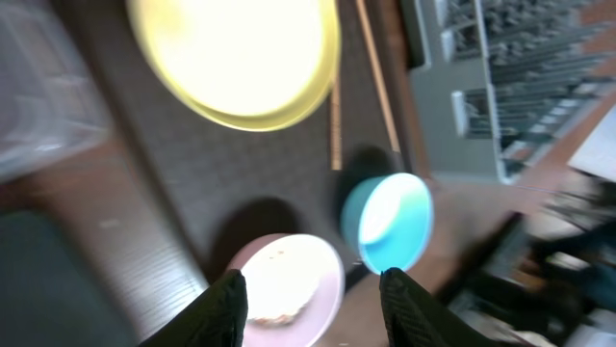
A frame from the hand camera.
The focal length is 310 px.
how far away is the light blue bowl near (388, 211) from the camera in this shot
Answer:
approximately 404 millimeters
How far across, left or right, is the light blue bowl from the jaws?
Answer:
right: 101 millimeters
